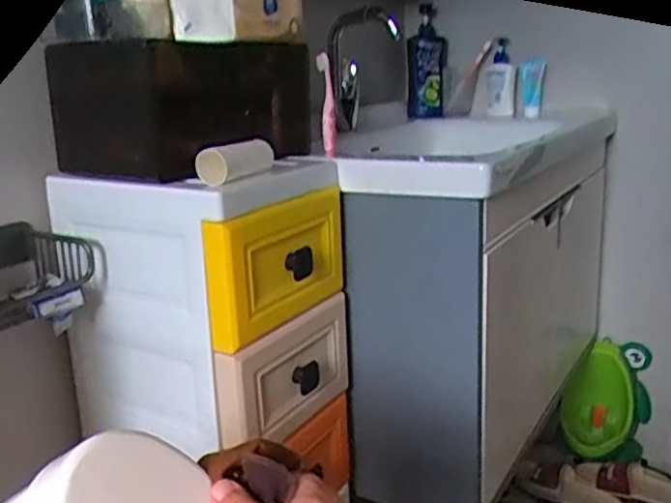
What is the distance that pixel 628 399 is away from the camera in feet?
5.05

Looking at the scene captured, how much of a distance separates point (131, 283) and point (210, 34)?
0.31 metres

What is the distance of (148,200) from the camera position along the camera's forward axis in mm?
735

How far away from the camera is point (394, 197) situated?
84.9cm

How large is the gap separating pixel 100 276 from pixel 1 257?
0.393 ft

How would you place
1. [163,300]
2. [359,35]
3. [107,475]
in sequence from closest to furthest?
[107,475] < [163,300] < [359,35]

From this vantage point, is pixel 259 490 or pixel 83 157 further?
pixel 83 157

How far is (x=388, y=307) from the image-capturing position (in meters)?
0.90

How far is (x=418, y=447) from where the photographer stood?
3.104 ft

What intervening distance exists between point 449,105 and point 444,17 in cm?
18.1

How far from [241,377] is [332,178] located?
284 millimetres

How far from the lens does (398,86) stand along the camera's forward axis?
144.2cm

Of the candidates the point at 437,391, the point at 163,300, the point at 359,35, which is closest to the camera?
the point at 163,300

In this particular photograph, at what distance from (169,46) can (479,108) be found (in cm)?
83.0

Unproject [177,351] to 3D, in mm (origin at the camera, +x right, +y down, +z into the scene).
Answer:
(-183, 116, 776)

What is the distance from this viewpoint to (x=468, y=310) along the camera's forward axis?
2.767ft

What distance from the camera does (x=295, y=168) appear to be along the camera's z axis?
2.751ft

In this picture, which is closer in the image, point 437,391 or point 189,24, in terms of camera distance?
point 189,24

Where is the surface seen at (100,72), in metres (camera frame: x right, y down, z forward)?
(-0.258, -0.196, 0.735)

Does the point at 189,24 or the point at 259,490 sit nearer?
the point at 259,490

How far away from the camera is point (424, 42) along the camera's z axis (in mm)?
1427

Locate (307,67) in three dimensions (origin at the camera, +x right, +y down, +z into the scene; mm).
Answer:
(-36, -243, 886)

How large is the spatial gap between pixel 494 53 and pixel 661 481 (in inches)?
38.69
